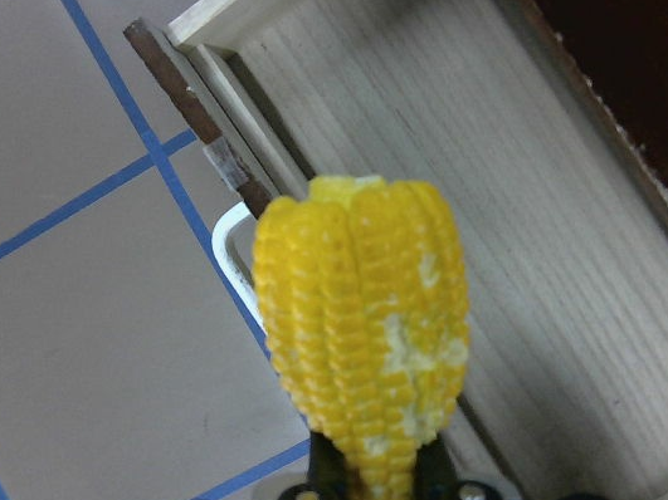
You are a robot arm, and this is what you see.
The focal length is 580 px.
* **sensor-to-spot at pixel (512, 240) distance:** 30 cm
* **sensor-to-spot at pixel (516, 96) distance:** 29 cm
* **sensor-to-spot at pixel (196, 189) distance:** 42 cm
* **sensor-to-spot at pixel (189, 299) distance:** 43 cm
